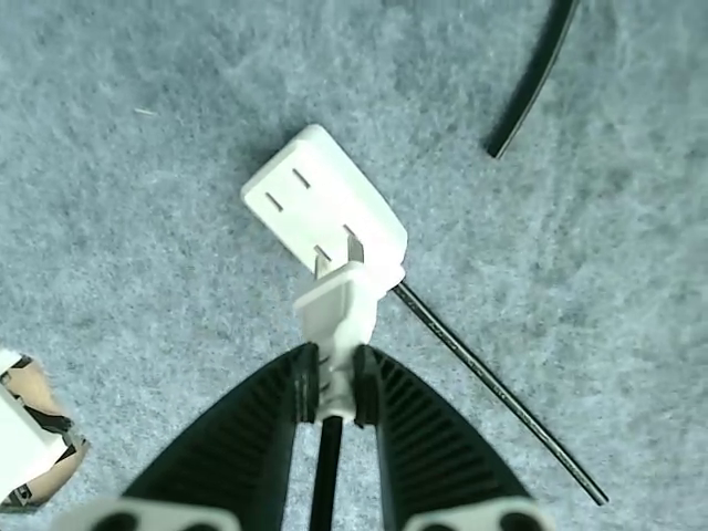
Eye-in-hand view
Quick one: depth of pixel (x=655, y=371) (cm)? 17.8 cm
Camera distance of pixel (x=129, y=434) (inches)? 9.0 in
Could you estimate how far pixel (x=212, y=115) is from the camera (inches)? 6.2 in
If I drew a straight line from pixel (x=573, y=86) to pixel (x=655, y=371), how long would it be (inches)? 4.1 in
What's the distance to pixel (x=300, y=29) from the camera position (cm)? 14.3 cm
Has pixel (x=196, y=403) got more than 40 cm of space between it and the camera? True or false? false
